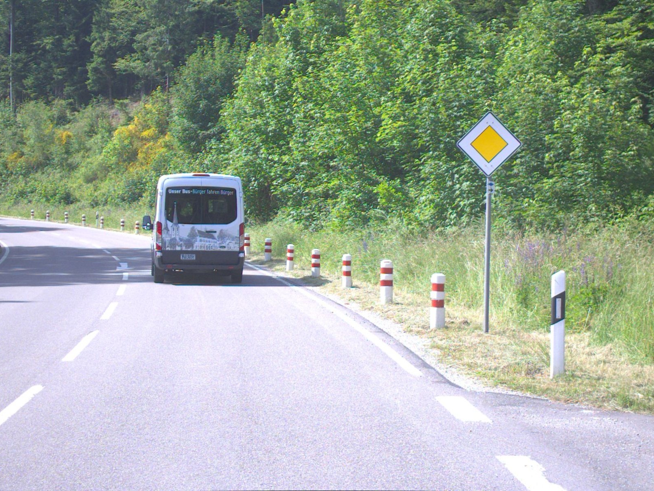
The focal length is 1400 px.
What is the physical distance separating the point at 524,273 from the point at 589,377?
31.9 feet

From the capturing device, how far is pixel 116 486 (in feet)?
26.4

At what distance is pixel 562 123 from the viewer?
32508 millimetres

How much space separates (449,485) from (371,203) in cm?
3670

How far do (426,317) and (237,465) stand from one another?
1129 centimetres

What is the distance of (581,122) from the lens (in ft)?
103

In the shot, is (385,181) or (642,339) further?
(385,181)

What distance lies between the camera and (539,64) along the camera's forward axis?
117 ft

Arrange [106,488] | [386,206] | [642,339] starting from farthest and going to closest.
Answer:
1. [386,206]
2. [642,339]
3. [106,488]

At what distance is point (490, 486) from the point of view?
7993 mm

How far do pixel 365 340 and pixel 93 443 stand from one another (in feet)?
26.0

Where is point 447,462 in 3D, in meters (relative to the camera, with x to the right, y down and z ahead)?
(0.75, 1.33, 8.71)

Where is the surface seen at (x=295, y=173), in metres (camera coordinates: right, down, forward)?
(-1.17, -2.63, 51.81)

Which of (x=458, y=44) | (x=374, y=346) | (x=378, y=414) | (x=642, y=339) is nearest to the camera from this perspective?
(x=378, y=414)

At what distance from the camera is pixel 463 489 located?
792 cm

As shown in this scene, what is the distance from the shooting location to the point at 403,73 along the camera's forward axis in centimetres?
4322

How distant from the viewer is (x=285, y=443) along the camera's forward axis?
31.2 ft

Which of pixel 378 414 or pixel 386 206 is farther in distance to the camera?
pixel 386 206

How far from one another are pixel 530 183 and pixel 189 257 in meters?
8.64

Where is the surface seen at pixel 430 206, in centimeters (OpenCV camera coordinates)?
(284, -106, 3853)

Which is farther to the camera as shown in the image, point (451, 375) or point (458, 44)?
point (458, 44)

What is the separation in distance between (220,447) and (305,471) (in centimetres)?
104

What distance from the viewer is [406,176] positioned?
44.6 meters
